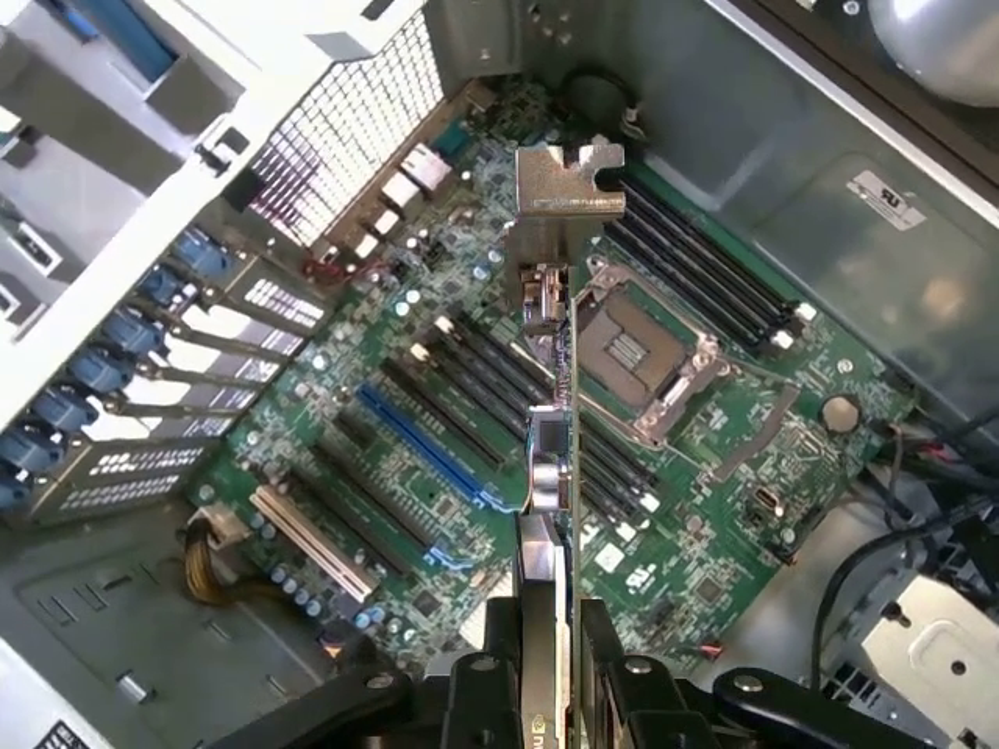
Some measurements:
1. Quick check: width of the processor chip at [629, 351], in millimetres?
57
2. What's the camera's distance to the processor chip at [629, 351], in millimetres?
348
